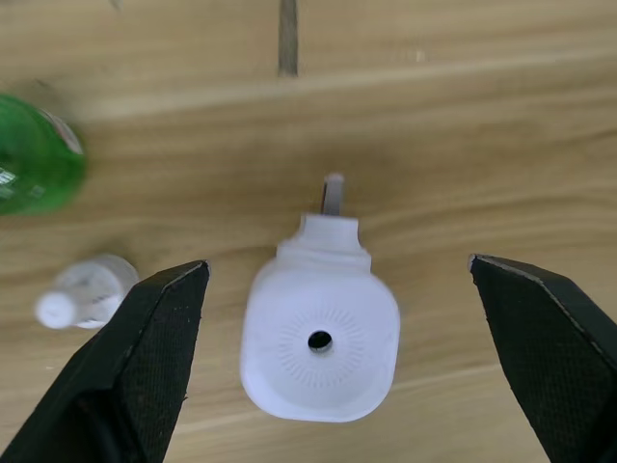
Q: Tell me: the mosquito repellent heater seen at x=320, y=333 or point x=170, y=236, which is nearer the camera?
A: mosquito repellent heater seen at x=320, y=333
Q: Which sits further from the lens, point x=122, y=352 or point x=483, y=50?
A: point x=483, y=50
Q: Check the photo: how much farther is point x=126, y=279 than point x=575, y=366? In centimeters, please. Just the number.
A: 8.9
